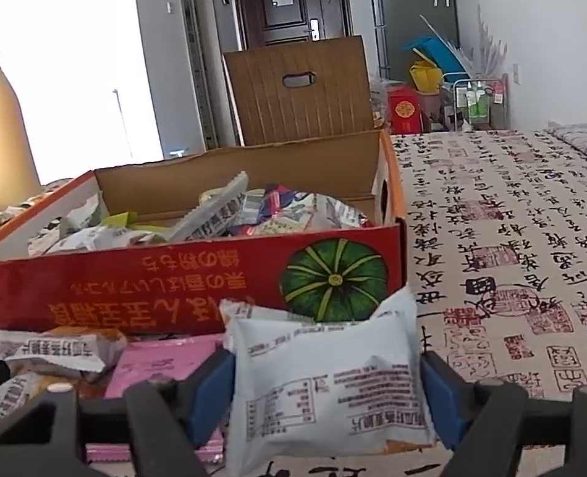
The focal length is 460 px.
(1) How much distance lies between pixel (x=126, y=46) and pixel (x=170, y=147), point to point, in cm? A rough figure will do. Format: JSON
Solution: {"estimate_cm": 76}
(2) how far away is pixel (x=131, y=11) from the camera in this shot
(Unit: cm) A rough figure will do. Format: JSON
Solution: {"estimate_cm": 250}
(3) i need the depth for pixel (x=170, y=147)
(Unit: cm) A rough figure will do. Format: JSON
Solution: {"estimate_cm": 303}
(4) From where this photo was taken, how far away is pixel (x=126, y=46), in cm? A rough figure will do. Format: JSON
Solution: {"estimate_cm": 260}
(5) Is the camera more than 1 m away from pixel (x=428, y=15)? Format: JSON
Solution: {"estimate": true}
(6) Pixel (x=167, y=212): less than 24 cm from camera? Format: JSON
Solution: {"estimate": false}
